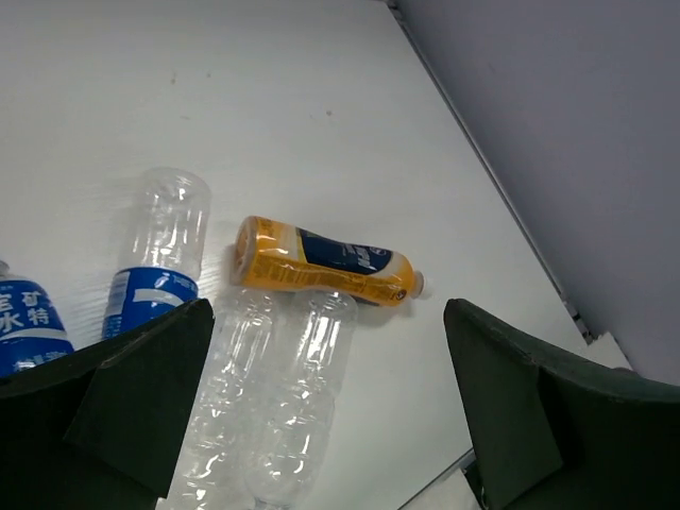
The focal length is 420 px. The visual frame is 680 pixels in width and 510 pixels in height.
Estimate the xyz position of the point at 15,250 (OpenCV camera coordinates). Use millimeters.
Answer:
(-261, -9, 328)

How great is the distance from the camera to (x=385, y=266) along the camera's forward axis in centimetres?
42.1

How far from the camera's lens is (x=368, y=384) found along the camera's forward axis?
1.402 ft

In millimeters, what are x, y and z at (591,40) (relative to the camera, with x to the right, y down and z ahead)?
(352, -312, 582)

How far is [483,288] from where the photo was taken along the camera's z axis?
0.573 m

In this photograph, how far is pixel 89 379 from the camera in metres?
0.079

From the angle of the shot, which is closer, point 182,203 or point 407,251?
point 182,203

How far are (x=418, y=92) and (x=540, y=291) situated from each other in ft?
1.249

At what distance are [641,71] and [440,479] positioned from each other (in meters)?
0.573

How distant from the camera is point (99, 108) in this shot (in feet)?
1.350

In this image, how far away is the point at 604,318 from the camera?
0.652 m

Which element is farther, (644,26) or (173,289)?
(644,26)

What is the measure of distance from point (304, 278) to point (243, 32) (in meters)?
0.381

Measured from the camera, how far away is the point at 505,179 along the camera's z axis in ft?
2.389

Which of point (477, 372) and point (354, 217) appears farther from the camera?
point (354, 217)

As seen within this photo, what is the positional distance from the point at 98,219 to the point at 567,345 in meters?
0.622

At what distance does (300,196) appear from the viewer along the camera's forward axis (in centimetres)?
48.7
